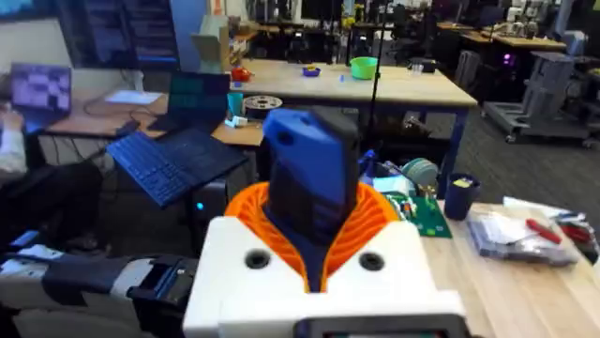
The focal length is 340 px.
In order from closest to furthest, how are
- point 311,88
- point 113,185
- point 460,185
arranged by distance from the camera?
1. point 460,185
2. point 311,88
3. point 113,185

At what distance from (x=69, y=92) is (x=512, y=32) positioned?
4636mm

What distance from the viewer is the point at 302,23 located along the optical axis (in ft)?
15.718

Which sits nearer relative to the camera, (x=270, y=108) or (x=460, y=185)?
(x=460, y=185)

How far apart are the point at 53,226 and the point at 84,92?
0.781 m

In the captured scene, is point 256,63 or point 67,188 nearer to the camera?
point 67,188

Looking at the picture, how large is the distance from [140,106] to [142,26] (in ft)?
1.316

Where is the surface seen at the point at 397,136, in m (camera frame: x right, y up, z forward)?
(0.655, 0.194, 2.421)

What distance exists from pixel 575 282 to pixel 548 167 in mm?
2754

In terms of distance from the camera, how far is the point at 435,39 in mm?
5210

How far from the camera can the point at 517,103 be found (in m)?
3.984

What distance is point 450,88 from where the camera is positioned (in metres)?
2.405

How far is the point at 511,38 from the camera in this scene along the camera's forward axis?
4091 millimetres

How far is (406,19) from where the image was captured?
19.417 ft

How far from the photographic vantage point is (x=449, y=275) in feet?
2.245

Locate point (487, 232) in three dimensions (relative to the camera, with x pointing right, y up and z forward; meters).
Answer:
(0.406, -0.152, 0.761)

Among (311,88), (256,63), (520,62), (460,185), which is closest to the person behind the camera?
(460,185)

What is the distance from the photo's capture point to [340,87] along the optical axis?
2346 millimetres

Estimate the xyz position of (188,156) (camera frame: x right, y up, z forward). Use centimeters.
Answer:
(-36.9, 2.5, 109.9)

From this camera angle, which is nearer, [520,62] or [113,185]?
[113,185]

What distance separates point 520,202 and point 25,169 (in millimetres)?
1962

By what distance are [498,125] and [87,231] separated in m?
3.930

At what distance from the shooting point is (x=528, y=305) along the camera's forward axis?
62.4 cm
